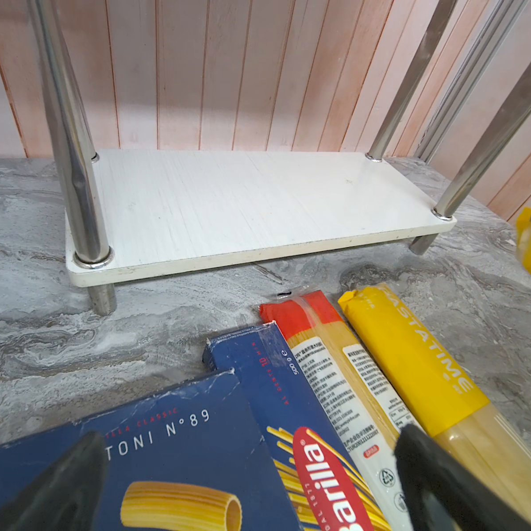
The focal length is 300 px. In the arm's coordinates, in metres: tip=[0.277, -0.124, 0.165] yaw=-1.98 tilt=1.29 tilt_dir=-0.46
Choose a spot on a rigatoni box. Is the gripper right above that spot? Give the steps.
Rigatoni box: at (184, 450)
Spot straight below the gripper: (218, 511)
Error right in the picture ≈ -0.021 m
Error up in the picture ≈ 0.027 m
Picture right, in the arm's axes = (cos(yaw), sin(yaw)) = (cos(-1.98), sin(-1.98)) = (-0.398, -0.917)
Picture up, in the arm's axes = (-sin(yaw), cos(yaw)) = (0.917, -0.398)
Move = error right × picture right + error up × picture up = -0.021 × (-0.398, -0.917) + 0.027 × (0.917, -0.398) = (0.033, 0.009) m
Target = tip + move = (0.277, -0.124) + (0.033, 0.009) = (0.310, -0.115) m
Distance to move = √(0.033² + 0.009²) = 0.034 m
Lined up (within 0.02 m)? 0.034 ≥ 0.02, so no
